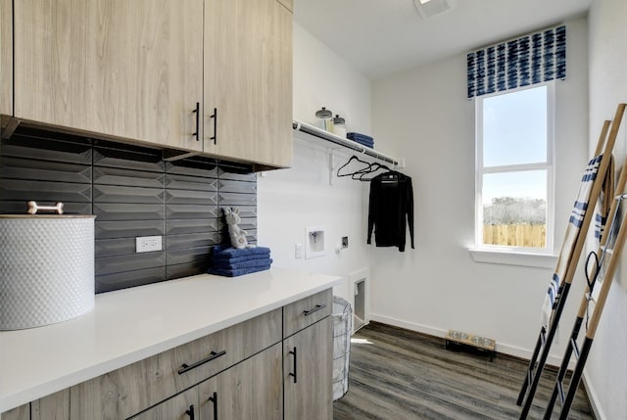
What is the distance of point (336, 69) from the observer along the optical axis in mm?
2916

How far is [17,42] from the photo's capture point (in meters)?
0.82

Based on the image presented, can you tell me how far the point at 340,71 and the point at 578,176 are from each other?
2.24m

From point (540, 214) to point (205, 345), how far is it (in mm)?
2855

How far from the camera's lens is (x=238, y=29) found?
144 cm

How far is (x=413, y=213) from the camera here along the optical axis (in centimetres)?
319

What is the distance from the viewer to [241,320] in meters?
1.04

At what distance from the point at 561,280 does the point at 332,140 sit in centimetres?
171

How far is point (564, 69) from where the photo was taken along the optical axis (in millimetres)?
2402

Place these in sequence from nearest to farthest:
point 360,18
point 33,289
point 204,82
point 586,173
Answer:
point 33,289 < point 204,82 < point 586,173 < point 360,18

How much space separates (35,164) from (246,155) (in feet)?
2.62

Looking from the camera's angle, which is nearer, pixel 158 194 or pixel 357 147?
pixel 158 194

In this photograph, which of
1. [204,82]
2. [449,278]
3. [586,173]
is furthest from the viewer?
[449,278]

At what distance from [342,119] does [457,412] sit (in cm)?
225

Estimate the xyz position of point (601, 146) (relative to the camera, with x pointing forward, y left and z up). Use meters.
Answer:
(1.75, -1.69, 0.37)

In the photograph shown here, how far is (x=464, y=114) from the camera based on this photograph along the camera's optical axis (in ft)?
9.49

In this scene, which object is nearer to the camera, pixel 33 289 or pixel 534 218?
pixel 33 289

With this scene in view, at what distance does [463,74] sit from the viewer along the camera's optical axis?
2.90 m

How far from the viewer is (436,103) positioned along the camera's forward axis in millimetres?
3049

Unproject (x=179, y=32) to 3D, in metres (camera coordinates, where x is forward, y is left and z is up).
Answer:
(1.20, 0.54, 0.72)

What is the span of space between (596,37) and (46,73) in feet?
10.2

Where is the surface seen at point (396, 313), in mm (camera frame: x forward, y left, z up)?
(3303, -919, -1153)
